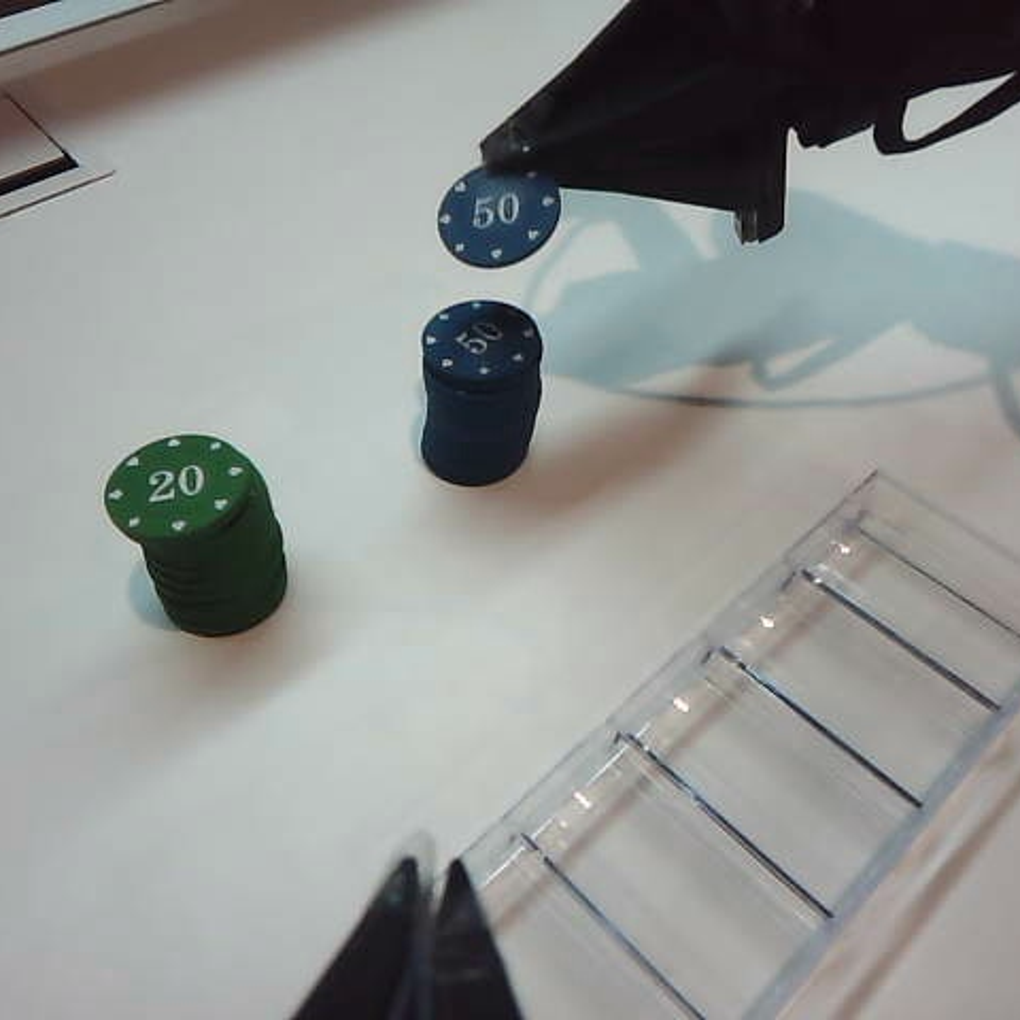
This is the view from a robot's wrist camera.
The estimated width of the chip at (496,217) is 3.6 cm.
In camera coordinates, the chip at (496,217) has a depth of 28.9 cm.
